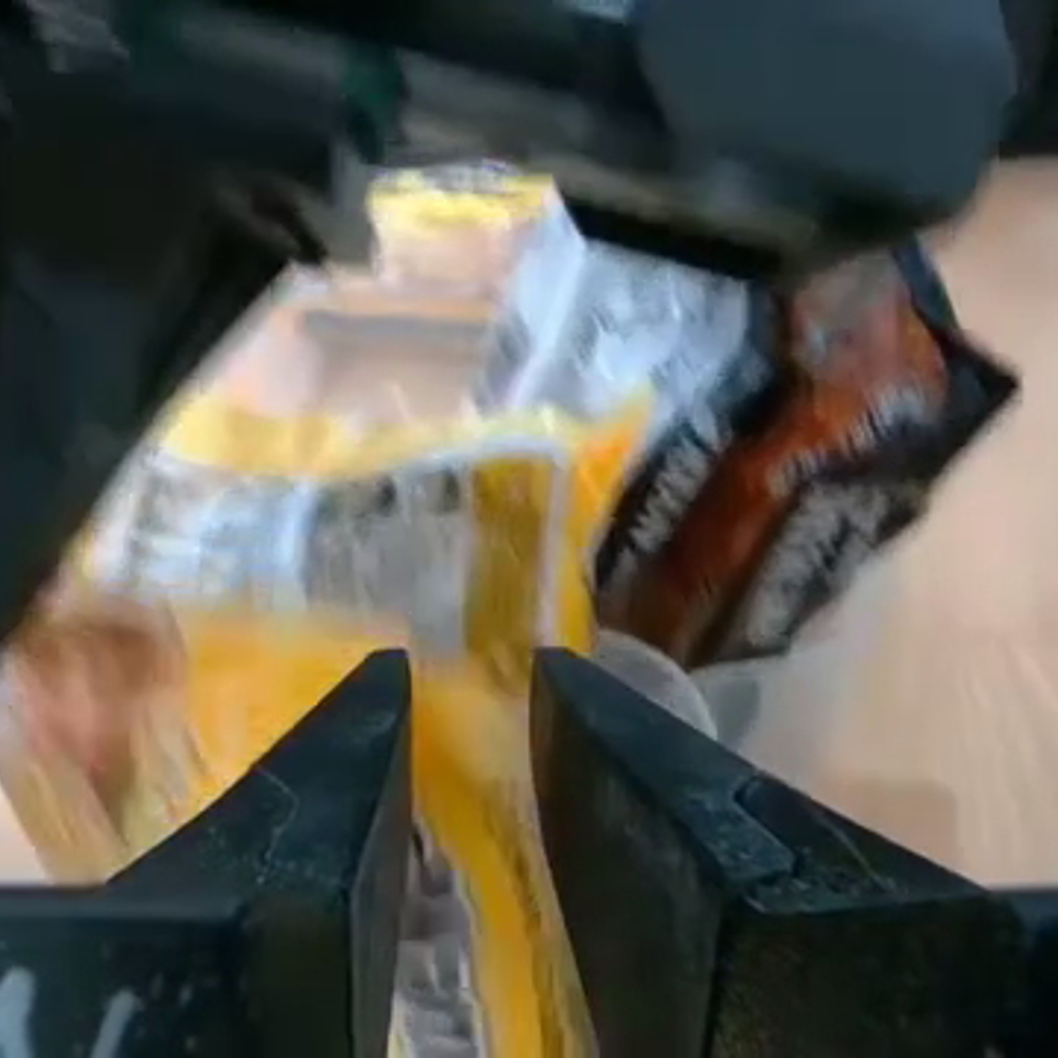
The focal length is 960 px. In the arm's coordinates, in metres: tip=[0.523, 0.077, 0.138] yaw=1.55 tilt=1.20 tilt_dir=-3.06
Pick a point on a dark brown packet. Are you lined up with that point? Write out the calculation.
Dark brown packet: pixel (800, 442)
Spot straight below the gripper: below the image
Offset right in the image ≈ 0.054 m
Offset up in the image ≈ 0.061 m
Image right, in the arm's axes = (cos(yaw), sin(yaw)) = (cos(1.55), sin(1.55)) = (0.021, 1.000)
Image up, in the arm's axes = (-sin(yaw), cos(yaw)) = (-1.000, 0.021)
Move = offset right × image right + offset up × image up = 0.054 × (0.021, 1.000) + 0.061 × (-1.000, 0.021) = (-0.060, 0.055) m
New position = tip + move = (0.523, 0.077) + (-0.060, 0.055) = (0.463, 0.132) m
Distance to move = √((-0.060)² + 0.055²) = 0.081 m
Lined up (within 0.02 m)? 0.081 ≥ 0.02, so no
